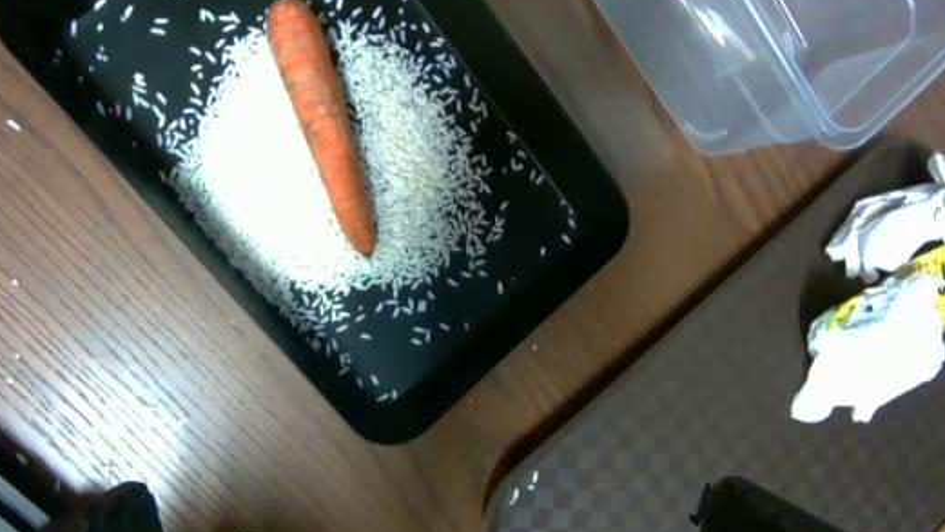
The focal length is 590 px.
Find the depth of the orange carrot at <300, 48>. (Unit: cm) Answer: 28.1 centimeters
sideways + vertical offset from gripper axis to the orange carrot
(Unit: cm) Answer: left by 6.1 centimeters, then up by 5.8 centimeters
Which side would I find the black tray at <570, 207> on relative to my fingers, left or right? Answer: right
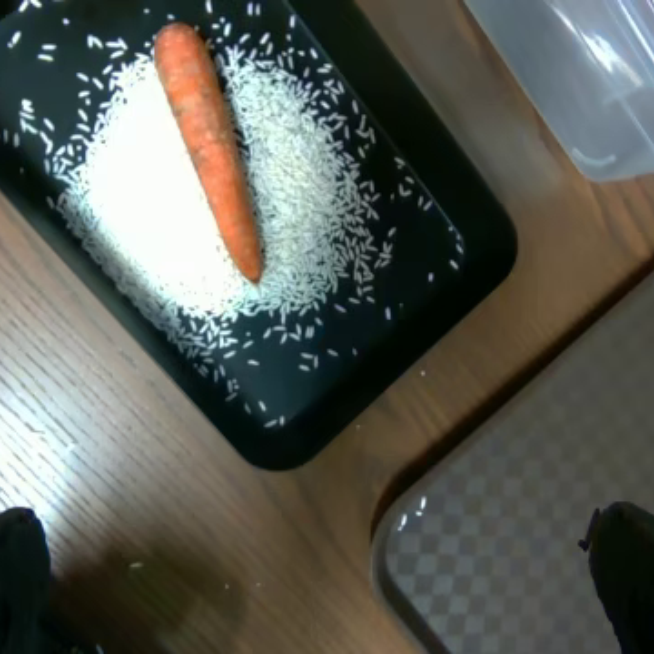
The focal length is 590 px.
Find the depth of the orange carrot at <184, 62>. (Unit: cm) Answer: 28.0 centimeters
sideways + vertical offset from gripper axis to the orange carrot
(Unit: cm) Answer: left by 6.2 centimeters, then up by 6.3 centimeters
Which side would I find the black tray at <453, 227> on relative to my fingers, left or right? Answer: right
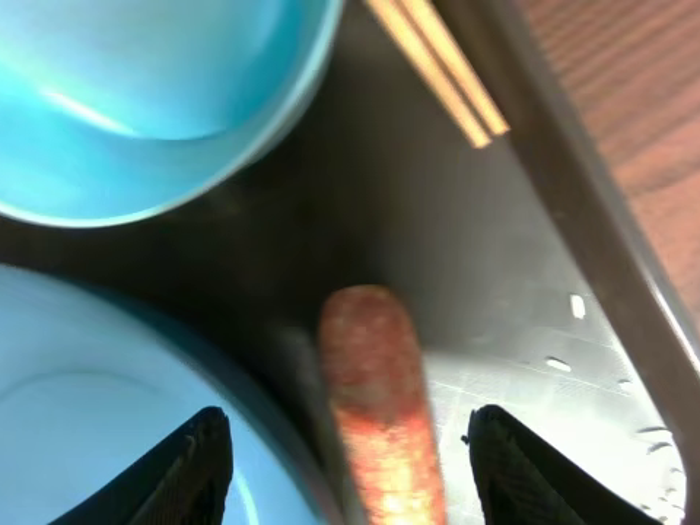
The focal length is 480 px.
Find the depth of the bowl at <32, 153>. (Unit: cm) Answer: 11.9 centimeters
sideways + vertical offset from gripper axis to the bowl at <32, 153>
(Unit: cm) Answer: left by 7.9 centimeters, then up by 4.5 centimeters
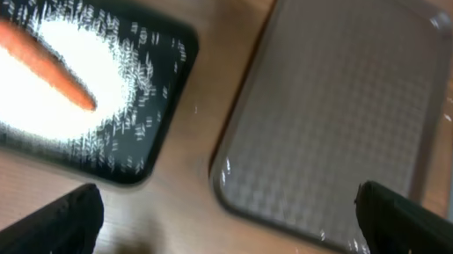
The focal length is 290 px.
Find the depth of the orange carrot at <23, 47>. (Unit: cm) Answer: 28.6 centimeters
